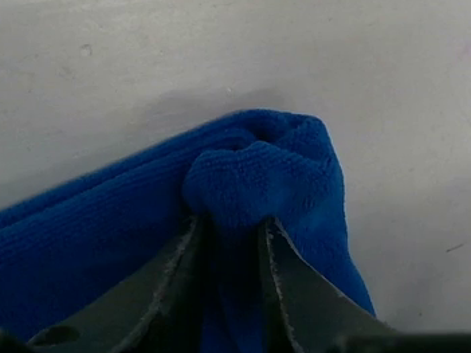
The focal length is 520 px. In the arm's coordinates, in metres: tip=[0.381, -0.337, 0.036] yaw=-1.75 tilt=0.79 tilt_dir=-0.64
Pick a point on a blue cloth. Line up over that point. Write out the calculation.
Blue cloth: pixel (19, 269)
Spot straight below the gripper: (206, 201)
Gap right in the picture: about -0.056 m
Gap up in the picture: about -0.010 m
Picture right, in the arm's axes = (cos(yaw), sin(yaw)) = (cos(-1.75), sin(-1.75)) = (-0.178, -0.984)
Picture up, in the arm's axes = (-sin(yaw), cos(yaw)) = (0.984, -0.178)
Move = gap right * picture right + gap up * picture up = -0.056 * (-0.178, -0.984) + (-0.010) * (0.984, -0.178) = (0.000, 0.057) m
Goal = tip + move = (0.381, -0.337) + (0.000, 0.057) = (0.381, -0.280) m
Distance to move = sqrt(0.000^2 + 0.057^2) = 0.057 m
Lined up to begin with (within 0.02 m)? 0.057 >= 0.02, so no
